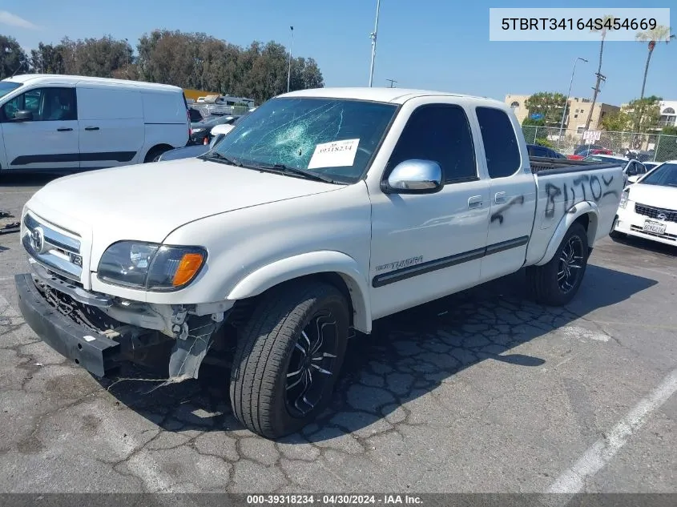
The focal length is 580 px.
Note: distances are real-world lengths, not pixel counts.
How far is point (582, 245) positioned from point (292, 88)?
175ft

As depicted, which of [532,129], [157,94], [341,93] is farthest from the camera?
[532,129]

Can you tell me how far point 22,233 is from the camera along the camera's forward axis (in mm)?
3418

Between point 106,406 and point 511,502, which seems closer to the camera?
point 511,502

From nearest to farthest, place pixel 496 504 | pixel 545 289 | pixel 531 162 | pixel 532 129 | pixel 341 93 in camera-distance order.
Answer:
1. pixel 496 504
2. pixel 341 93
3. pixel 545 289
4. pixel 531 162
5. pixel 532 129

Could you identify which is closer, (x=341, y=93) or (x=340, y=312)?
(x=340, y=312)

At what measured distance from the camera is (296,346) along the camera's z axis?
3111 millimetres

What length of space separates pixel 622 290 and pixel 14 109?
10.2 metres

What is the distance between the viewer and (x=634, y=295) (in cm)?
664

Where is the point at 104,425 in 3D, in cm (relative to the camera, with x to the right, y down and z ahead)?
(-128, 94, 316)

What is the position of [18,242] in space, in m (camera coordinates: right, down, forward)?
(-3.63, -0.13, 6.54)

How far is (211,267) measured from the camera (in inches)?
105

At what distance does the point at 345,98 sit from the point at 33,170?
28.4ft

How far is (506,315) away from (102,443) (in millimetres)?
3733

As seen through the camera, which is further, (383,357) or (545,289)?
(545,289)

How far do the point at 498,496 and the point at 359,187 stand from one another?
1.81 meters

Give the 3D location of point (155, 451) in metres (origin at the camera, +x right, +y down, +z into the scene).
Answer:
(-0.94, 1.02, 2.97)

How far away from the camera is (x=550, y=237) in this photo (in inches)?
204

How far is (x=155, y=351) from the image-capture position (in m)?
2.91

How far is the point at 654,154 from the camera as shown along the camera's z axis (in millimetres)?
28625

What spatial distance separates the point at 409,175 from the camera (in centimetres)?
334

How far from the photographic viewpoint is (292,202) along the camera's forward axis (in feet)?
10.0

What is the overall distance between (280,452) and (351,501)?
50cm
